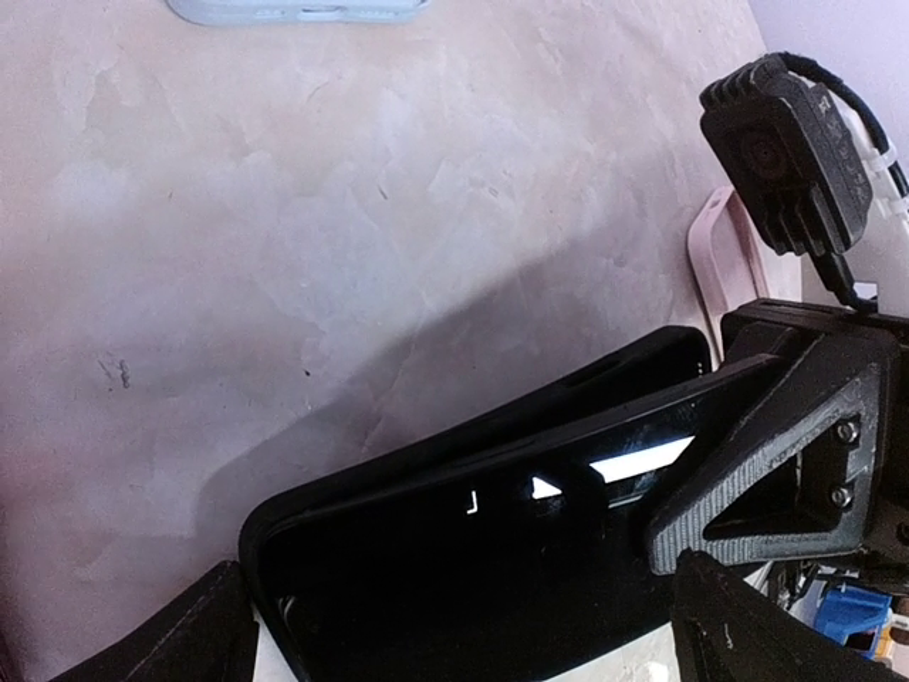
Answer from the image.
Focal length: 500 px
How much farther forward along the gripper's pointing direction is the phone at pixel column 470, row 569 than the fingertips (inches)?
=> 0.3 inches
